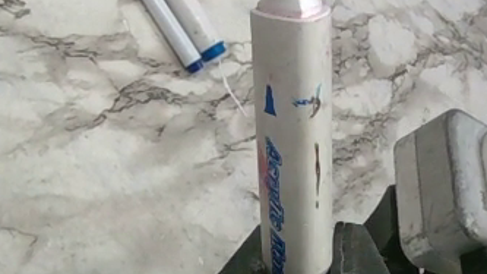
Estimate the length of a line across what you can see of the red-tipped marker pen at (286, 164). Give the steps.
True size ≈ 1.1 cm
Opposite edges: (259, 165), (329, 163)
Apparent size = √((329 - 259)² + (165 - 163)²) = 70 px
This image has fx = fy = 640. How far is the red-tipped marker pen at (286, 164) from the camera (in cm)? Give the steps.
Depth = focal length × true size / apparent size = 640 × 1.1 / 70 = 10.1 cm
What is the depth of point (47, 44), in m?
0.28
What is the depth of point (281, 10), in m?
0.09
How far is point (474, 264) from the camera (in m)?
0.17
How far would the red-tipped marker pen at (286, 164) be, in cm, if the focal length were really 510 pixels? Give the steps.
Depth = focal length × true size / apparent size = 510 × 1.1 / 70 = 8.0 cm
